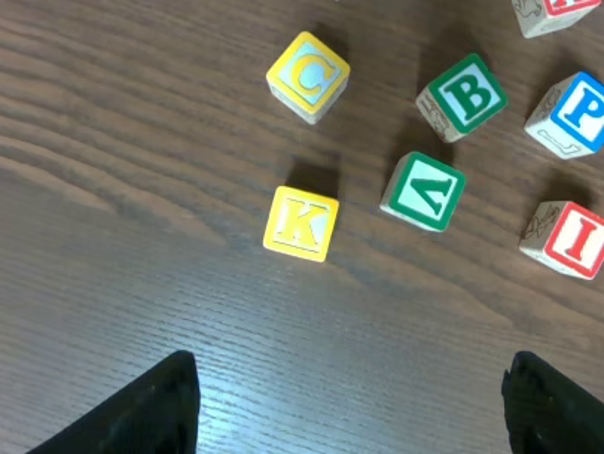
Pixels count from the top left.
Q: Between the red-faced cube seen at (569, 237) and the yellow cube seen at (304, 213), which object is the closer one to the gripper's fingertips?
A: yellow cube
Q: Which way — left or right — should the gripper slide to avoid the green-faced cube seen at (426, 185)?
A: left
